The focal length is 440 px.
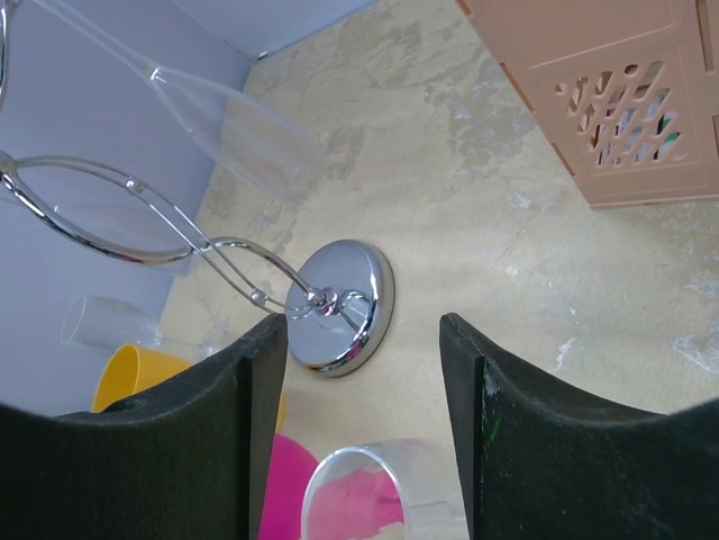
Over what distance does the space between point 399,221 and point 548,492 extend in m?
0.406

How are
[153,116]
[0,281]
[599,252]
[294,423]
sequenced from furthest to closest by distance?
[153,116], [0,281], [294,423], [599,252]

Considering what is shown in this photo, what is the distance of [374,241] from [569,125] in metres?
0.254

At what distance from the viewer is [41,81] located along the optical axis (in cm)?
65.8

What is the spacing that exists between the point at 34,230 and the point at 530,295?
70.7cm

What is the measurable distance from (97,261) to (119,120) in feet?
0.787

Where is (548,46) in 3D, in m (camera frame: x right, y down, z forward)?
(0.084, -0.106, 0.201)

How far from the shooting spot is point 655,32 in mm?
181

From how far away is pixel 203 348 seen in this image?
0.631 metres

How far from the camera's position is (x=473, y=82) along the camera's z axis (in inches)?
17.99

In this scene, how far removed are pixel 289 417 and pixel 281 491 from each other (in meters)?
0.210

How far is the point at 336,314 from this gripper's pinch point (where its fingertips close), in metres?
0.297

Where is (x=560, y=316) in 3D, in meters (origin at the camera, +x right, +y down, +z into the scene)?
(0.141, 0.030, 0.322)

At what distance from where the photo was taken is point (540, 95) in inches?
9.15

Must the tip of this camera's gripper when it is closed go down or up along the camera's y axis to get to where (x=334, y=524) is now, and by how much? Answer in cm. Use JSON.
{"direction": "down", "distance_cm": 9.5}

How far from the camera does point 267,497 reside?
258 millimetres

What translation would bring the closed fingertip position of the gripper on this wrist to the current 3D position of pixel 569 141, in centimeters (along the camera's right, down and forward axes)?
(12.3, -9.7, 11.4)

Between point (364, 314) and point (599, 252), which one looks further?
point (364, 314)

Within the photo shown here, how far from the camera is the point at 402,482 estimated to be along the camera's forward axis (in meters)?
0.165

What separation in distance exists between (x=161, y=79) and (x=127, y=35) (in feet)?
2.020

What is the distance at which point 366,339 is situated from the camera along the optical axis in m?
0.418

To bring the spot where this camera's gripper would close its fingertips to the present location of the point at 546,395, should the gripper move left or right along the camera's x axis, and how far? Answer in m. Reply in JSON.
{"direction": "right", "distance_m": 0.034}

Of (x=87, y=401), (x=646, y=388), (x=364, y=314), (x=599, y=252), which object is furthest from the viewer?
(x=87, y=401)

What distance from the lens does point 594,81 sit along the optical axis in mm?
215

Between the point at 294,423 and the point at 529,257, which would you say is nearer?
the point at 529,257

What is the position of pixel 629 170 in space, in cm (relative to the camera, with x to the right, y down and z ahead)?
(16.6, -6.7, 27.6)
